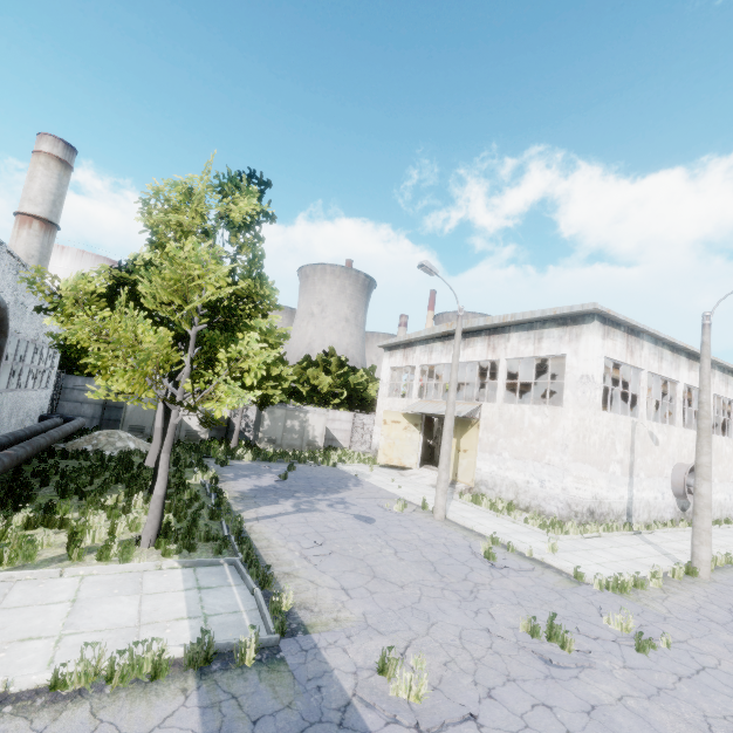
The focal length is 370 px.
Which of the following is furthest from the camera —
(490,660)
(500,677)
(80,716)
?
(490,660)

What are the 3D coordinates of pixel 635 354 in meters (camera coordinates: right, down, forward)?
(13.78, -0.61, 19.18)

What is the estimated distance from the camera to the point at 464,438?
23320mm

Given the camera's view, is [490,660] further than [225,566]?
No

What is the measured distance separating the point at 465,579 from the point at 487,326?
53.2 feet

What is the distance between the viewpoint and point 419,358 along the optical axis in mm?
28816

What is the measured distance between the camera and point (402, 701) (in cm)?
515

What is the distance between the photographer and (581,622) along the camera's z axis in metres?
7.96

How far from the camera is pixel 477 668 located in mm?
6091

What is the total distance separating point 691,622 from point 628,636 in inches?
98.8

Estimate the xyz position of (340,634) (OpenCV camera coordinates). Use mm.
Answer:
(-459, 4665, 6520)

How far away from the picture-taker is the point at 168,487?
1287cm

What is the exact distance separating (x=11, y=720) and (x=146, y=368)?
19.4ft

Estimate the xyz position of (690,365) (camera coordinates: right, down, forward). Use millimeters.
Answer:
(19239, -11, 22205)

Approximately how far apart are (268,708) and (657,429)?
22.7 meters

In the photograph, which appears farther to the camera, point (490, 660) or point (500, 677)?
point (490, 660)

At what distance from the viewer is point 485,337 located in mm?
23291

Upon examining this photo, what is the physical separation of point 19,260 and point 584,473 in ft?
81.6

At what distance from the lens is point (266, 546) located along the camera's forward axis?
32.8ft

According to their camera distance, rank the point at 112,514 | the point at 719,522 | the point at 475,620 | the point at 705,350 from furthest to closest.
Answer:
the point at 719,522 → the point at 705,350 → the point at 112,514 → the point at 475,620

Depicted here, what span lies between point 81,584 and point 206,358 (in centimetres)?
488

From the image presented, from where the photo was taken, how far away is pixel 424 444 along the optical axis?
35.1 meters

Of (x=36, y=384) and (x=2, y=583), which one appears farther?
(x=36, y=384)
